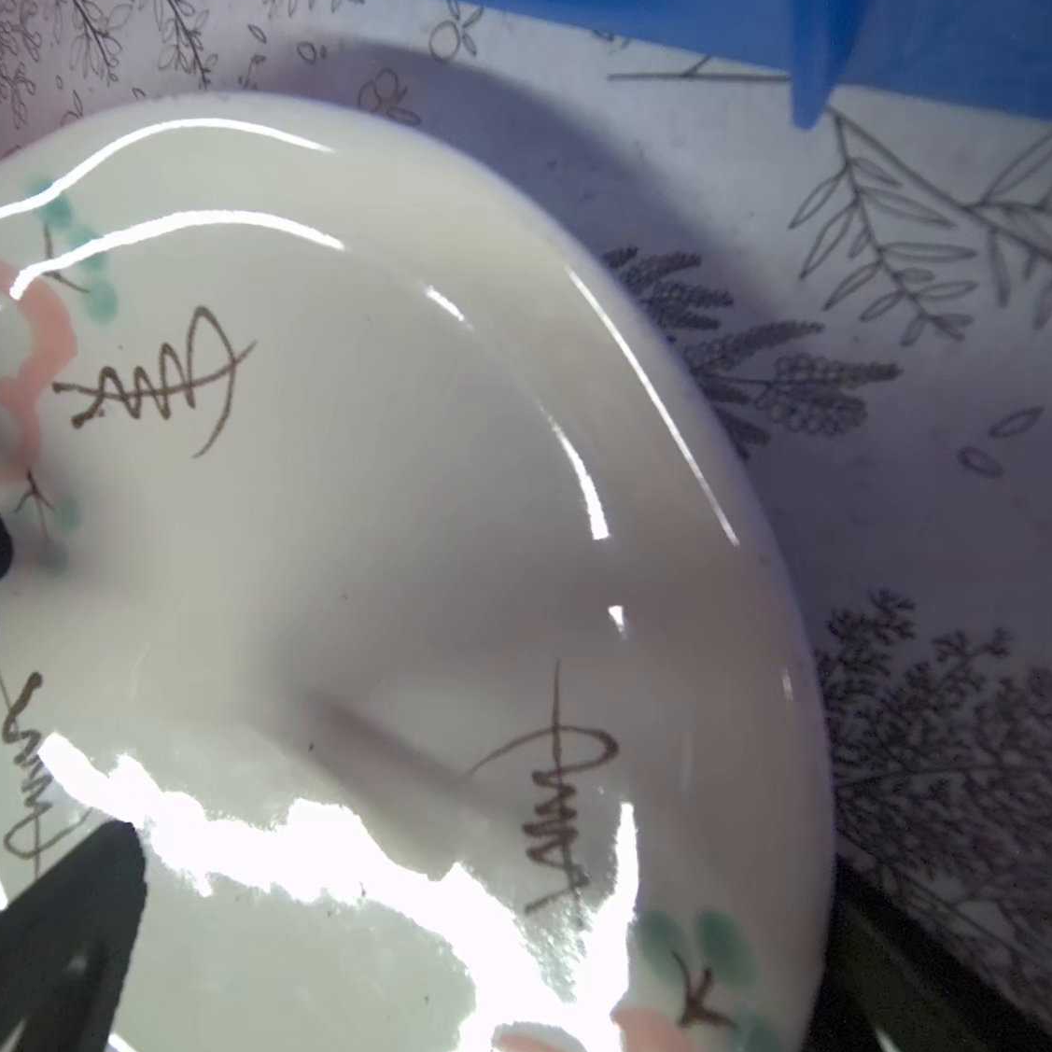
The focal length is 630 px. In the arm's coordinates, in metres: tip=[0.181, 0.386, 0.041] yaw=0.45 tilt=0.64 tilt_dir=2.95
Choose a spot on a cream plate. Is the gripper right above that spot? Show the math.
Cream plate: at (280, 470)
Where the gripper would land: (493, 801)
Gap right in the picture: about -0.040 m
Gap up in the picture: about 0.054 m
Picture right, in the arm's axes = (cos(yaw), sin(yaw)) = (cos(0.45), sin(0.45)) = (0.900, 0.435)
Picture up, in the arm's axes = (-sin(yaw), cos(yaw)) = (-0.435, 0.900)
Move = gap right * picture right + gap up * picture up = -0.040 * (0.900, 0.435) + 0.054 * (-0.435, 0.900) = (-0.059, 0.031) m
Goal = tip + move = (0.181, 0.386) + (-0.059, 0.031) = (0.122, 0.417) m
Length of the move = sqrt((-0.059)^2 + 0.031^2) = 0.067 m
Lined up (within 0.02 m)? 0.067 >= 0.02, so no
